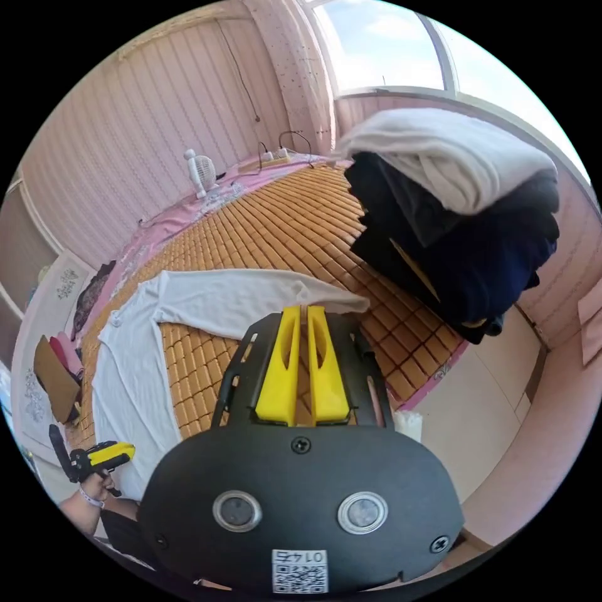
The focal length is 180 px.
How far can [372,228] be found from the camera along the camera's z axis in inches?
9.61

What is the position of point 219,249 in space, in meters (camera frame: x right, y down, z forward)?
(-0.230, -0.156, 0.444)

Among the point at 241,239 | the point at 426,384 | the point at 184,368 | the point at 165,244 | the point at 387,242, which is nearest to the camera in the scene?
the point at 426,384

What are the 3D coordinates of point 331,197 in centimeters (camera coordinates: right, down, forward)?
(8.5, -31.8, 45.5)

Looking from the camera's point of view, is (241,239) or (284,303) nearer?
(284,303)

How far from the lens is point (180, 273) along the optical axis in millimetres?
443

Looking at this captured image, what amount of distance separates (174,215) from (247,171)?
541 mm

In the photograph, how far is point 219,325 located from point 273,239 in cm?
22.8

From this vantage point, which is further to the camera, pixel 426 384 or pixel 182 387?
pixel 182 387

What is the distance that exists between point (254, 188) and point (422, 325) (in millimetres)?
808

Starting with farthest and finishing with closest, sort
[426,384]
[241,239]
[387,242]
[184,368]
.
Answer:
[241,239] → [184,368] → [387,242] → [426,384]

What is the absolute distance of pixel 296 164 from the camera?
739 millimetres

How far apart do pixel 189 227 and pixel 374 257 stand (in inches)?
30.14

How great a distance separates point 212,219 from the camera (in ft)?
1.937

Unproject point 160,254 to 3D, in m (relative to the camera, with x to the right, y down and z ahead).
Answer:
(-0.597, -0.215, 0.583)

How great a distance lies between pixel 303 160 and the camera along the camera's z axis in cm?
74.7

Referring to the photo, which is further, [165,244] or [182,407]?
[165,244]

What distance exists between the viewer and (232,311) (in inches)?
12.35

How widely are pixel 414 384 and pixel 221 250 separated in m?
0.512

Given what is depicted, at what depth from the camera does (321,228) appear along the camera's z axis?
37.6 cm

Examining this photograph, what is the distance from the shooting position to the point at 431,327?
0.209m

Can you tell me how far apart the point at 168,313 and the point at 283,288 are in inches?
11.85

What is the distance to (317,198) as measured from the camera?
466 mm
